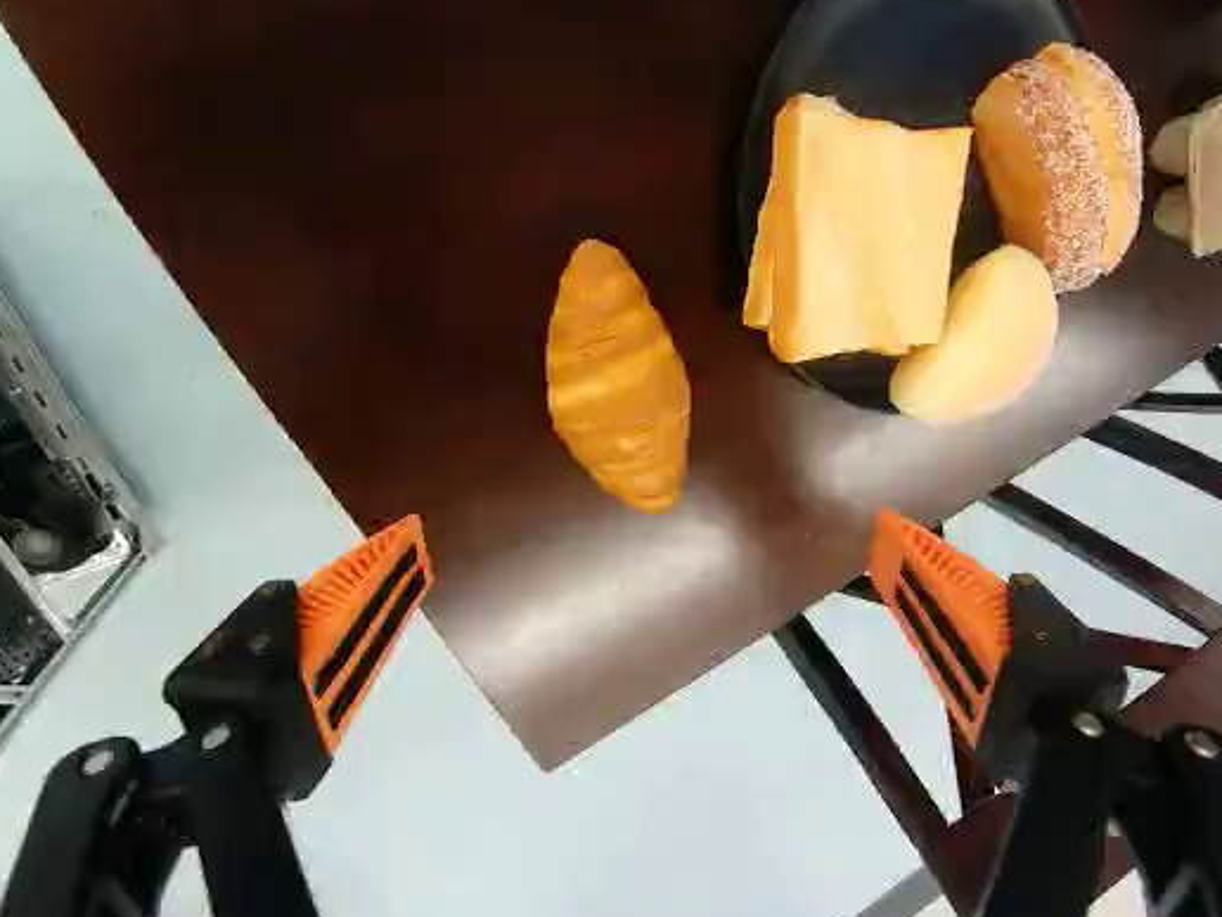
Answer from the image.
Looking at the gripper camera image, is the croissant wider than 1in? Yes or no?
Yes
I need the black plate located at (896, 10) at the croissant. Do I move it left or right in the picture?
Left
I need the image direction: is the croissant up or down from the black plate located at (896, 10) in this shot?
Down
